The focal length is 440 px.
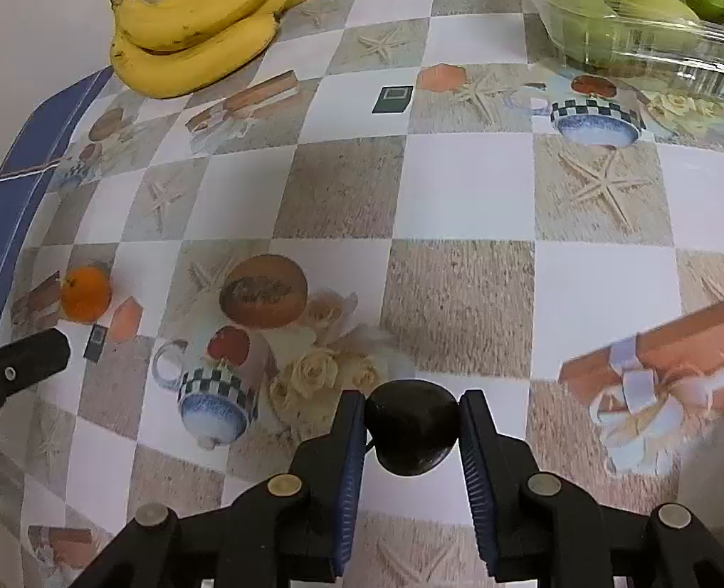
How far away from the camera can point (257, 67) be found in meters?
0.30

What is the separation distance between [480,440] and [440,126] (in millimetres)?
181

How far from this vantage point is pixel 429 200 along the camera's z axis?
20.7 cm

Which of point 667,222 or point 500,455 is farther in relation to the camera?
point 667,222

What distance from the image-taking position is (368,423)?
11.6 centimetres

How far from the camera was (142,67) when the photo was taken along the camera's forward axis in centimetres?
31.0

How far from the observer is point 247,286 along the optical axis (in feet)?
0.74

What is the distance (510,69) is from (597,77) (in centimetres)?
5.3

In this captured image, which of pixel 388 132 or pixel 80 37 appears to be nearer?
pixel 388 132

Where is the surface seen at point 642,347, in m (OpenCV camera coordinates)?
(0.114, 0.022, 0.151)

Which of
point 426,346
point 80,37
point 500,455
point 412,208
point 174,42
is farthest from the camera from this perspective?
point 80,37

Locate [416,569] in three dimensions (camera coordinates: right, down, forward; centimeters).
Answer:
(1.9, 11.2, 15.1)

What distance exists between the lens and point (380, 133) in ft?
0.77

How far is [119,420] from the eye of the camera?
22.6 cm

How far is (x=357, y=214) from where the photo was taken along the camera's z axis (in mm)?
218

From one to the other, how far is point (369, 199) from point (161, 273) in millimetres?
137

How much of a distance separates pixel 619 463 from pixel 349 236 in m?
0.16

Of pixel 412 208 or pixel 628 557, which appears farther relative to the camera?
pixel 412 208

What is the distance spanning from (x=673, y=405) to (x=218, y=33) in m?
0.38

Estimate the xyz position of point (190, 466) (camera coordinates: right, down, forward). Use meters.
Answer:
(-0.090, 0.088, 0.200)

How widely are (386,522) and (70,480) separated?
21.7cm

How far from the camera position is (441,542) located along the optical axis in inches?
5.99

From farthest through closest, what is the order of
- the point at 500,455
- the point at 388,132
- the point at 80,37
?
the point at 80,37, the point at 388,132, the point at 500,455
